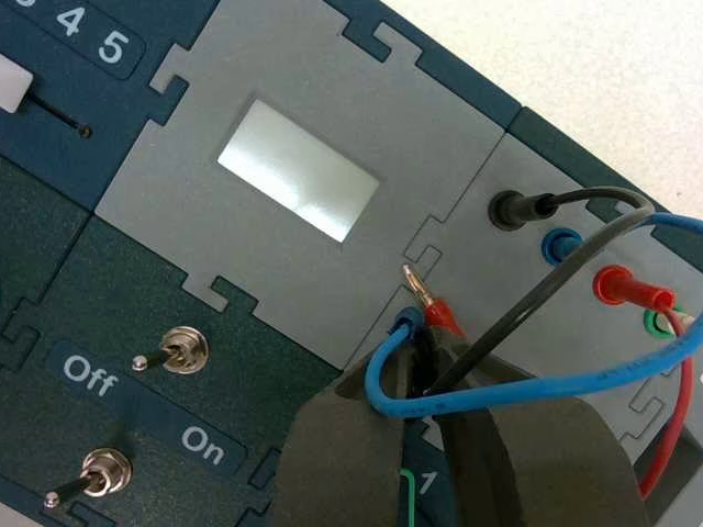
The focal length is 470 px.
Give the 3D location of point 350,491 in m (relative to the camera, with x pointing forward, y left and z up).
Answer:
(0.070, 0.000, -0.034)

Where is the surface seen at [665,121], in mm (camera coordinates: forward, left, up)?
(227, -163, 74)

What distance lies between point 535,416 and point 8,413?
0.595 feet

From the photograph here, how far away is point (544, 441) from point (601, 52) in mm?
226

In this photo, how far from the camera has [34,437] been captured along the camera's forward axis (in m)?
0.175

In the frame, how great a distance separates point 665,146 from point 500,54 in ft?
0.326

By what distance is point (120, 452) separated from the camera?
174mm

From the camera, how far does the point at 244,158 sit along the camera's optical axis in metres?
0.158

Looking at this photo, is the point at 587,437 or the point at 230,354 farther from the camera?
the point at 230,354

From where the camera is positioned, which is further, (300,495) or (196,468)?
(196,468)

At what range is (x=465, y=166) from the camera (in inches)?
6.04

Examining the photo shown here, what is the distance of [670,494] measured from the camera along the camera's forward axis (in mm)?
166

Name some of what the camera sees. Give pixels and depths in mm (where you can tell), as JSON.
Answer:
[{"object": "display window", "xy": [299, 171]}, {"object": "metal switches", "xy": [186, 350], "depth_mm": 163}]

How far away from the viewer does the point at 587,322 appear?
0.158m

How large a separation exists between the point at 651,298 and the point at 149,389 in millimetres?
166

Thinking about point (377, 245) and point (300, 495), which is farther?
point (377, 245)

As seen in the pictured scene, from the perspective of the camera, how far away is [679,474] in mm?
167

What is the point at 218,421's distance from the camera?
170 millimetres
